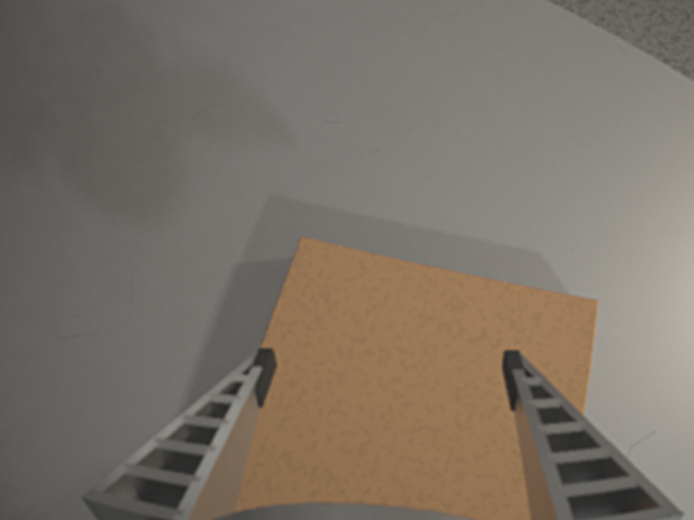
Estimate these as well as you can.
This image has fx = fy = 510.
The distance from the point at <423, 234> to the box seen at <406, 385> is 3.7 inches.
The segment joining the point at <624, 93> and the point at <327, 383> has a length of 11.1 inches.
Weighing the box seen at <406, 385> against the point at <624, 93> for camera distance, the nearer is the box seen at <406, 385>.
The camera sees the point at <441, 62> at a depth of 13.4 inches.
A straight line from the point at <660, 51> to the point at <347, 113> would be 58.0 inches long.
